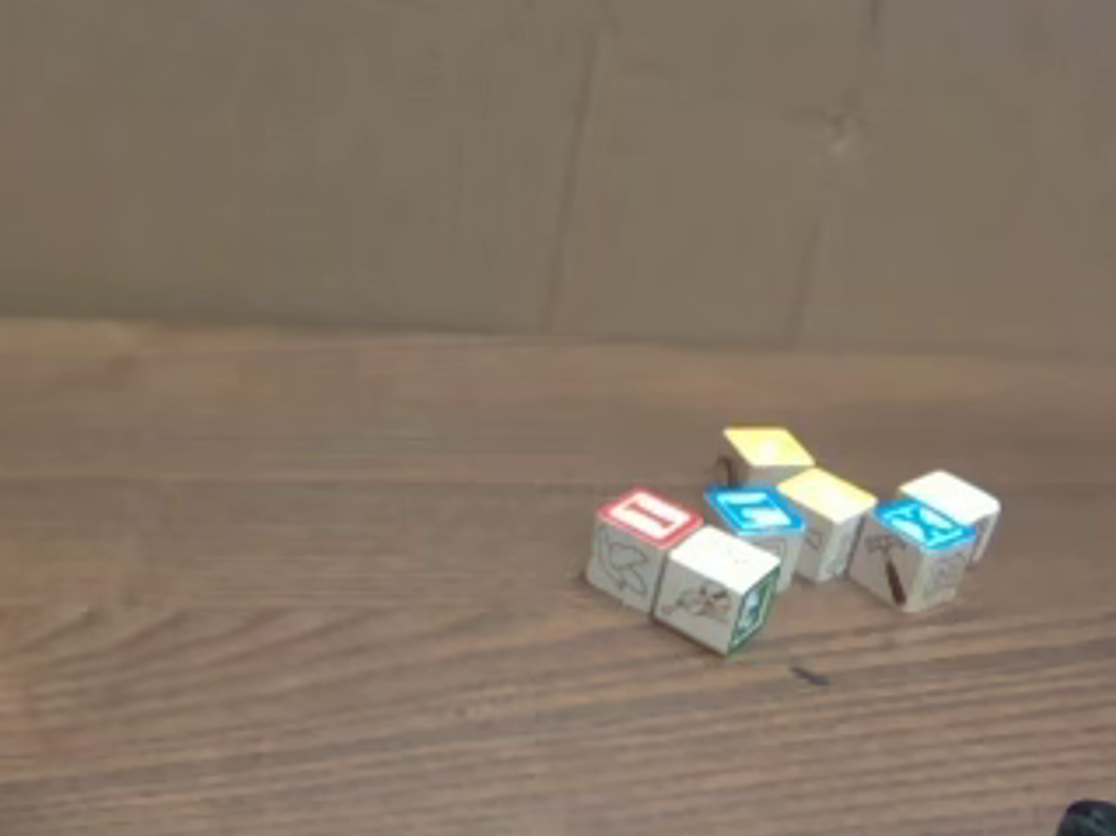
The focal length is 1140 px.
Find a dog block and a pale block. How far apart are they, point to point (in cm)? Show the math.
Dog block: pixel (918, 543), depth ≈ 42.4 cm
Pale block: pixel (715, 596), depth ≈ 39.4 cm
Offset in the image plane ≈ 8.5 cm
Depth offset = 42.4 − 39.4 = 3.0 cm
Straight-line distance = √(offset in the image plane² + depth offset²) = √(8.5² + 3.0²) = 9.0 cm
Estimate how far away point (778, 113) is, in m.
0.597
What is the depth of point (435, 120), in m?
0.580
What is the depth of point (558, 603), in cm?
42.1
